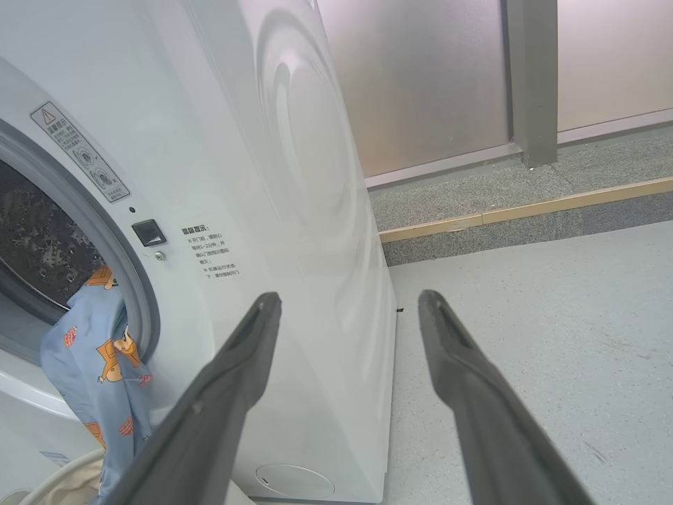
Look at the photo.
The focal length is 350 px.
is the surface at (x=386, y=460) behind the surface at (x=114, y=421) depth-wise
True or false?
True.
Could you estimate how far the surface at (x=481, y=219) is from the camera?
92 centimetres.
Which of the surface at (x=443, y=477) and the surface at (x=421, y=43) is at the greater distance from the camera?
The surface at (x=421, y=43).
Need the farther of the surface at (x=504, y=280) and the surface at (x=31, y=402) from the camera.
The surface at (x=504, y=280).
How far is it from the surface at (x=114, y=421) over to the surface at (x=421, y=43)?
116 centimetres.
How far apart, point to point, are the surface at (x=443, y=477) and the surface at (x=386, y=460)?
9 centimetres.
